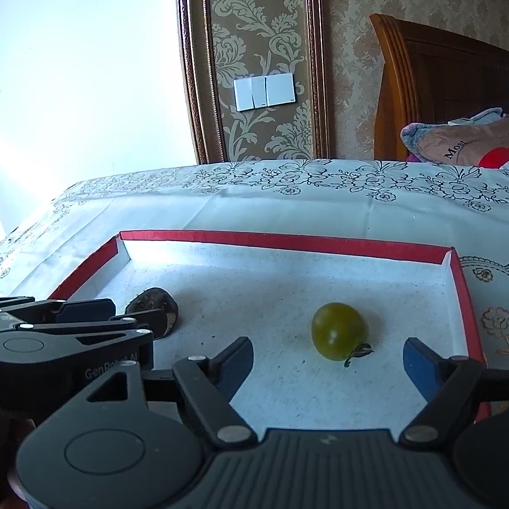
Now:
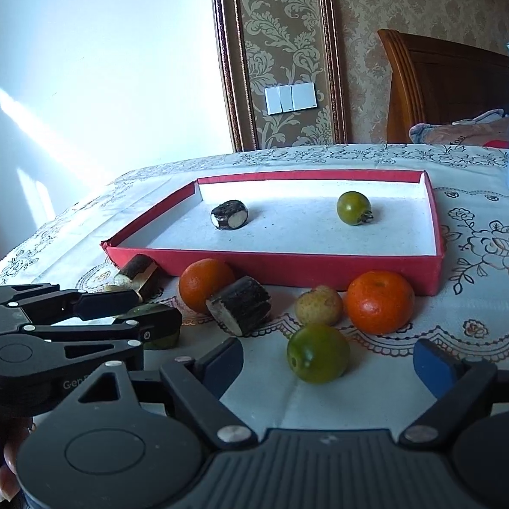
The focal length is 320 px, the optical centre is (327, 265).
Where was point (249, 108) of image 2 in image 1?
[214, 104]
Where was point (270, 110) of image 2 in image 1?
[239, 106]
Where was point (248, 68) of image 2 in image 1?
[214, 56]
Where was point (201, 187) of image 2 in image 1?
[126, 244]
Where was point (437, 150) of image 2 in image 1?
[447, 174]
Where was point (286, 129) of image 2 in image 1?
[258, 128]
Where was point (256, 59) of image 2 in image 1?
[225, 45]
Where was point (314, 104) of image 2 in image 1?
[292, 98]
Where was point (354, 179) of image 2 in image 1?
[342, 252]
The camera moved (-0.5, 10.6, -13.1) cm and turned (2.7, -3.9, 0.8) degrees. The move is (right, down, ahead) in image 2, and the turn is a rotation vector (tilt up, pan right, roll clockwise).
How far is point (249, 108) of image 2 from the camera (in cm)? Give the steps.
In image 1: (214, 104)
Lens distortion: too large to triangulate
Depth: about 87.8 cm
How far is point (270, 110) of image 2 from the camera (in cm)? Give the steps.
In image 1: (239, 106)
Lens distortion: too large to triangulate
Depth: about 91.8 cm
